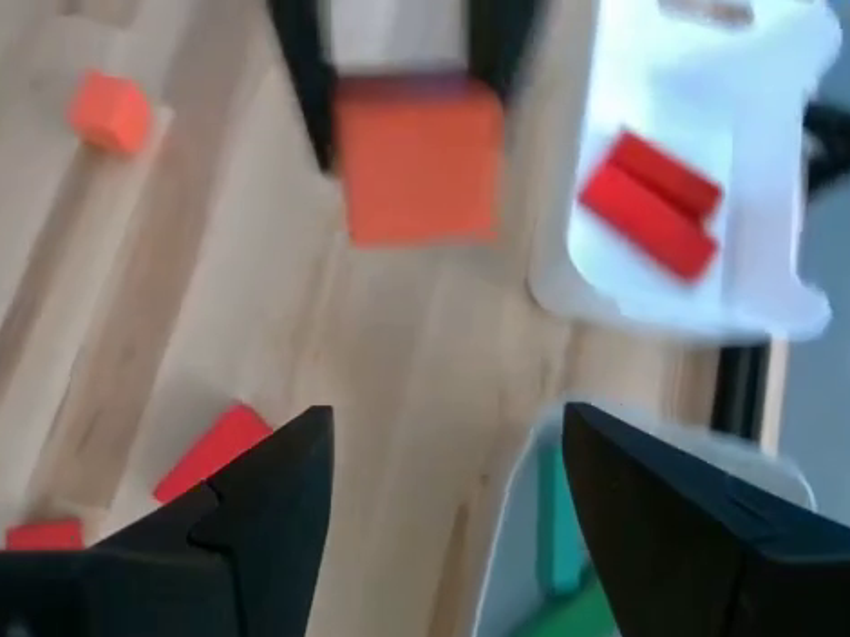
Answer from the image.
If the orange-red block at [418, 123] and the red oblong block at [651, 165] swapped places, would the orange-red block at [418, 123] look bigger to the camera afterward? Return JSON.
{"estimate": "no"}
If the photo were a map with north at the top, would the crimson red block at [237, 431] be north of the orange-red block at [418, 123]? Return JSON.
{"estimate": "no"}
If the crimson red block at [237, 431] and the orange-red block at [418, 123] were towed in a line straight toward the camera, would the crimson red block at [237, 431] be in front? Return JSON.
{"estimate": "no"}
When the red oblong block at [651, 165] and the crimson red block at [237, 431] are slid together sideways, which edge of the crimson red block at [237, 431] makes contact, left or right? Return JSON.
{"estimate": "right"}
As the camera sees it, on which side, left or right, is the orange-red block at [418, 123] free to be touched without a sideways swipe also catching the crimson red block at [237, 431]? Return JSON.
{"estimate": "right"}
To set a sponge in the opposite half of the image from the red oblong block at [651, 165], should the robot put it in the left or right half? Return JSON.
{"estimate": "left"}
